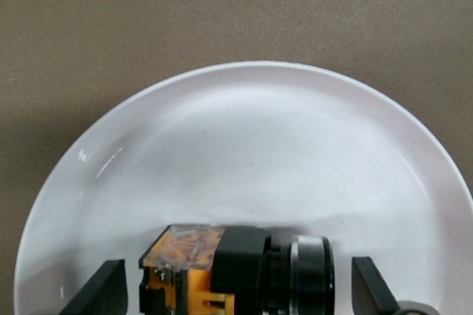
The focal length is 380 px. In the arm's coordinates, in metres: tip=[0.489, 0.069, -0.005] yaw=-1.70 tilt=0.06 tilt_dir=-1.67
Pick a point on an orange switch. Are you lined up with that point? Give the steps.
Orange switch: at (233, 281)
Going straight down, the gripper lands at: (238, 265)
Offset right in the picture ~ -0.001 m
Offset up in the picture ~ 0.011 m, ignoring height (the point only appears below the landing spot because of the viewpoint)
Picture right, in the arm's axes = (cos(yaw), sin(yaw)) = (cos(-1.70), sin(-1.70)) = (-0.129, -0.992)
Picture up, in the arm's axes = (-sin(yaw), cos(yaw)) = (0.992, -0.129)
Move = offset right * picture right + offset up * picture up = -0.001 * (-0.129, -0.992) + 0.011 * (0.992, -0.129) = (0.011, 0.000) m
Target = tip + move = (0.489, 0.069) + (0.011, 0.000) = (0.500, 0.069) m
Distance to move = sqrt(0.011**2 + 0.000**2) = 0.011 m
Lined up (within 0.02 m)? 0.011 < 0.02, so yes
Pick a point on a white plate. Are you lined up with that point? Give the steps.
White plate: at (241, 144)
Going straight down, the gripper lands at: (238, 265)
Offset right in the picture ~ 0.002 m
Offset up in the picture ~ 0.053 m
Picture right, in the arm's axes = (cos(yaw), sin(yaw)) = (cos(-1.70), sin(-1.70)) = (-0.129, -0.992)
Picture up, in the arm's axes = (-sin(yaw), cos(yaw)) = (0.992, -0.129)
Move = offset right * picture right + offset up * picture up = 0.002 * (-0.129, -0.992) + 0.053 * (0.992, -0.129) = (0.052, -0.009) m
Target = tip + move = (0.489, 0.069) + (0.052, -0.009) = (0.541, 0.060) m
Distance to move = sqrt(0.052**2 + (-0.009)**2) = 0.053 m
Lined up (within 0.02 m)? 0.053 >= 0.02, so no
